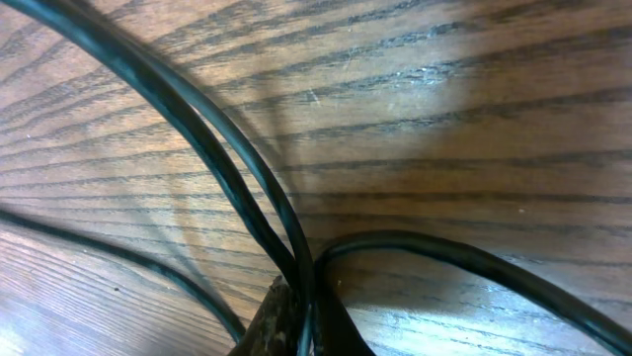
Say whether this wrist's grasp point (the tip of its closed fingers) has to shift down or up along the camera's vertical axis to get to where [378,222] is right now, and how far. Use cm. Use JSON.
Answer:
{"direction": "up", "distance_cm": 2.4}

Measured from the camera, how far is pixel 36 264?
193mm

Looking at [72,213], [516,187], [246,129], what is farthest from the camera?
[72,213]

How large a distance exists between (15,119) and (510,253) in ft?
0.594

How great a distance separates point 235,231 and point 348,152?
0.049m

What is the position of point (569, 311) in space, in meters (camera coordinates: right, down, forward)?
(0.054, 0.028, 0.067)

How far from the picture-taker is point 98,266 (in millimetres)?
156

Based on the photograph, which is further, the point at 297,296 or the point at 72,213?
the point at 72,213

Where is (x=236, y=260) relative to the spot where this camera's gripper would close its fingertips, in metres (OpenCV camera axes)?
(-0.026, -0.007, 0.013)

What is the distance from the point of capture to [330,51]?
6.6 centimetres

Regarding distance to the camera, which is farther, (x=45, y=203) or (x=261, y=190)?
(x=45, y=203)

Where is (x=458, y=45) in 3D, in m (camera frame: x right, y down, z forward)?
(0.026, -0.023, 0.056)

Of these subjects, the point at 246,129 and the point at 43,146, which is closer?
the point at 246,129

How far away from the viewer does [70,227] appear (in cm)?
15.2

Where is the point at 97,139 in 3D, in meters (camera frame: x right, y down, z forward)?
(-0.077, -0.013, 0.113)

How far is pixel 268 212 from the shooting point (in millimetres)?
91

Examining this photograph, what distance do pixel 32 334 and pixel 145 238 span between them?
0.243 metres

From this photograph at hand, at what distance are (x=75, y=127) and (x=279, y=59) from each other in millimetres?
91

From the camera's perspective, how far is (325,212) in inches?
3.29

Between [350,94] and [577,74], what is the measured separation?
3.9 cm

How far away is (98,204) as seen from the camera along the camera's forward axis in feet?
0.431

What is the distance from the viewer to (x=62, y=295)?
0.195 metres

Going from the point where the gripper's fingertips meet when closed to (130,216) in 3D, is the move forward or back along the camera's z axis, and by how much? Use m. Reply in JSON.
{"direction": "forward", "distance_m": 0.030}

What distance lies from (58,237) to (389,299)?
16.9 cm

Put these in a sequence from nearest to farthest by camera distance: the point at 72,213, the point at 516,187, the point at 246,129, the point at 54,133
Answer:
the point at 516,187, the point at 246,129, the point at 54,133, the point at 72,213

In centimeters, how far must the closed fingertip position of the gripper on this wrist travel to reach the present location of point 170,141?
6.3

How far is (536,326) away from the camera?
7.2 cm
